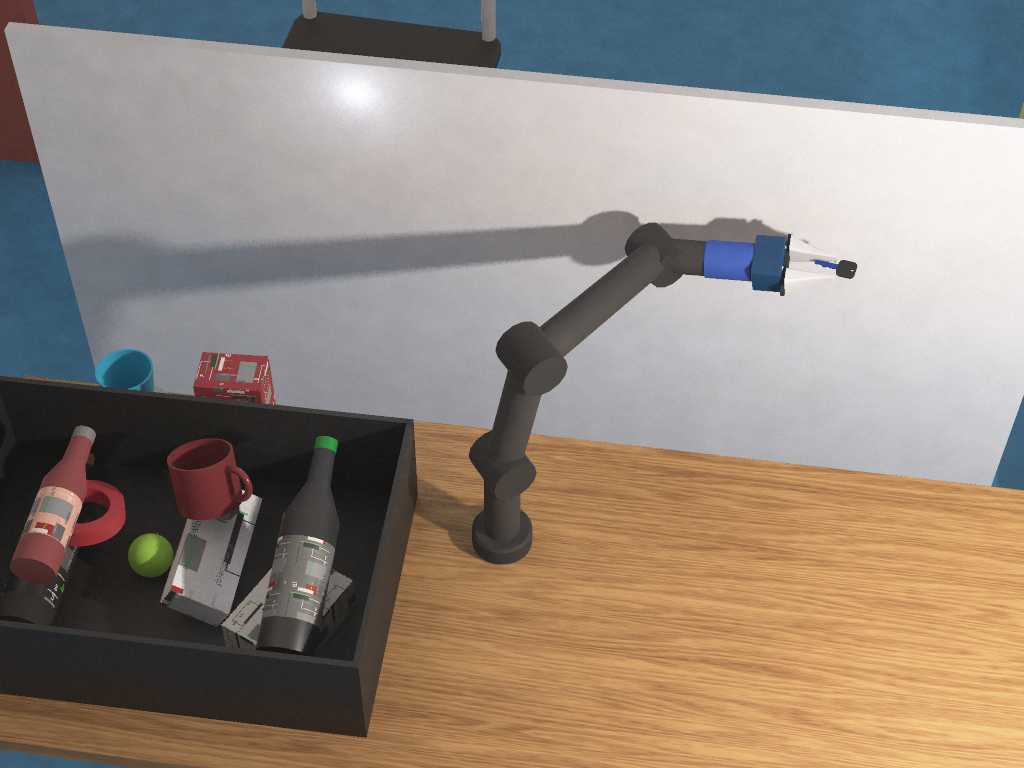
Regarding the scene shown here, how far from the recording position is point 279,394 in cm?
293.0

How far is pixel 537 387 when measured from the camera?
2.12m

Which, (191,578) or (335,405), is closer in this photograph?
(191,578)

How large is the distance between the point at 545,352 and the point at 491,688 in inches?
18.46

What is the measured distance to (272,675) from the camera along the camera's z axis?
2101 millimetres

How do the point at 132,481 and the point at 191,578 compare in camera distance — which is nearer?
the point at 191,578

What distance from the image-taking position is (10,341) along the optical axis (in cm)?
353.1

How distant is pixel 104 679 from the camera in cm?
216.4

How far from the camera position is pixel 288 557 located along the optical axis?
2.17 m

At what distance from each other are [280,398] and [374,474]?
572 mm

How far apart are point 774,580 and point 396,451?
21.96 inches

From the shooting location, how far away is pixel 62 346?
11.558 ft

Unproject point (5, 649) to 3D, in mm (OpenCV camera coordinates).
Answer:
(-642, 336, 2139)

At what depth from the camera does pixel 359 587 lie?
7.674 feet

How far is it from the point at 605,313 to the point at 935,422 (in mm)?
764

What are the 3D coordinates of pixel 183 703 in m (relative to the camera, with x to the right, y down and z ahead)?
(-0.425, 0.413, 2.184)
